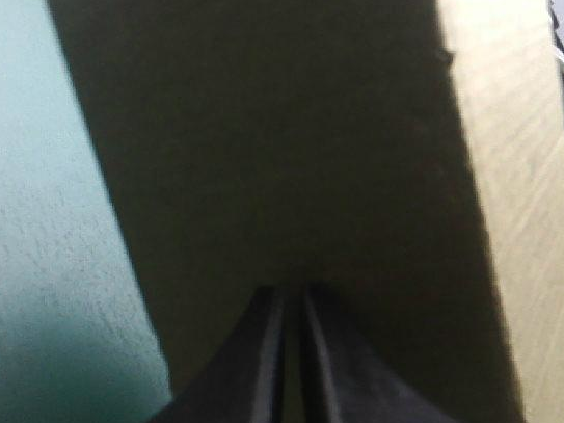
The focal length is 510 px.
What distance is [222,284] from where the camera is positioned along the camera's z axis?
0.14 meters

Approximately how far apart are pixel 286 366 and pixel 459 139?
68 millimetres

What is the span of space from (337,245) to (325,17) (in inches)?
1.91

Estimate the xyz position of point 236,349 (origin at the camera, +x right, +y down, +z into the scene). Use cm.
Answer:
(-0.8, 2.3, 8.8)

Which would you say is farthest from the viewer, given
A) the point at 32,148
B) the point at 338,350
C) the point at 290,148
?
the point at 32,148

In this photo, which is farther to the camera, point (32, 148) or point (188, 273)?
point (32, 148)

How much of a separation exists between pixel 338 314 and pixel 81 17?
100 mm

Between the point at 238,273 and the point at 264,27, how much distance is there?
0.06 meters

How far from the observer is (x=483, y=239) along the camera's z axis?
0.10 meters

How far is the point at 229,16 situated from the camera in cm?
11.2

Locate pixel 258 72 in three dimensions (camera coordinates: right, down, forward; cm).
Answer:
(-0.5, -3.1, 11.3)

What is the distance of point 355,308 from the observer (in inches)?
4.58

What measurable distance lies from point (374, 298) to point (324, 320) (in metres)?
0.02

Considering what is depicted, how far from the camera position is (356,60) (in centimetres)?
10.1

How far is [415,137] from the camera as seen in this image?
10.0 centimetres

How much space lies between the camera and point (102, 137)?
5.65 inches

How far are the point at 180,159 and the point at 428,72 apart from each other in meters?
0.07

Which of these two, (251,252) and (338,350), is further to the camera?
(251,252)

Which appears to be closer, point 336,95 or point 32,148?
point 336,95

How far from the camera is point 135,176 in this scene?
0.14 metres

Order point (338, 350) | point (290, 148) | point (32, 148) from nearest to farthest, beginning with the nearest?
point (338, 350)
point (290, 148)
point (32, 148)

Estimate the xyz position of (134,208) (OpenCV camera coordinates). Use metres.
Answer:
(-0.041, -0.001, 0.145)

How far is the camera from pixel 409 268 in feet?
0.35
